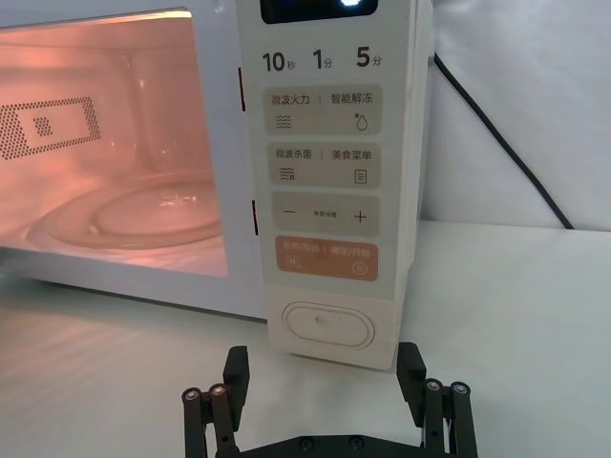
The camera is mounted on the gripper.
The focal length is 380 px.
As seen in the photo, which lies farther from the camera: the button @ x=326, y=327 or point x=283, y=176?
button @ x=326, y=327
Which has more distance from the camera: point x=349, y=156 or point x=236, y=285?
point x=236, y=285
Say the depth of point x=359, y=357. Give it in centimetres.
22.9
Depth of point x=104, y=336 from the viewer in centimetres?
28.9
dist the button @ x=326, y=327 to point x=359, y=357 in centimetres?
2.8
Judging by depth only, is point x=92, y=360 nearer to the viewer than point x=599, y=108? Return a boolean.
true
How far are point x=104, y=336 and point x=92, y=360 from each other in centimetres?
2.6
